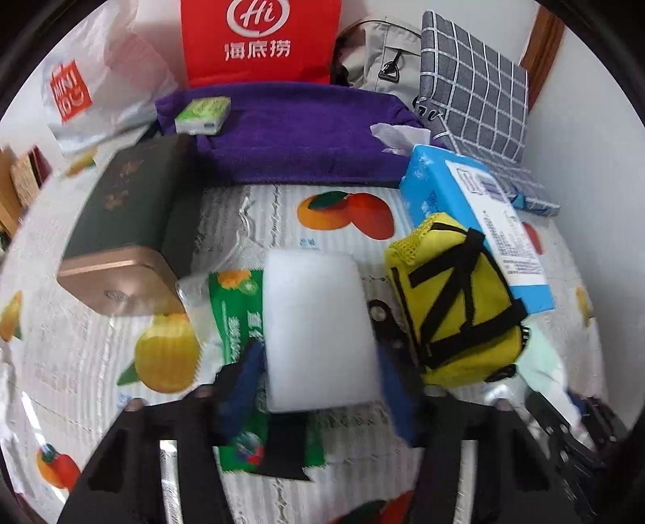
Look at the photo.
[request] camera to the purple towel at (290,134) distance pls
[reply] Estimated at 250 mm.
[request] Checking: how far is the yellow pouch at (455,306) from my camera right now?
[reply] The yellow pouch at (455,306) sits about 125 mm away.
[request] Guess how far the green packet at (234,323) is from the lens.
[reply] 130 mm, roughly.
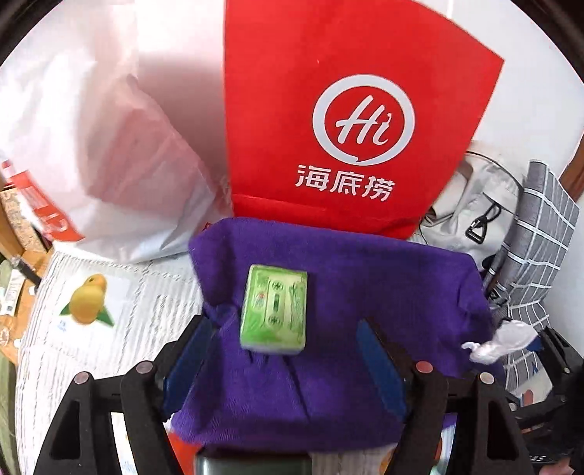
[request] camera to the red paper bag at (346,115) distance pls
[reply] Estimated at 168 mm.
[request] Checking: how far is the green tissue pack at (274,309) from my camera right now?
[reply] The green tissue pack at (274,309) sits about 193 mm away.
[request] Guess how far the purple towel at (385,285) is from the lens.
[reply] 259 mm, roughly.
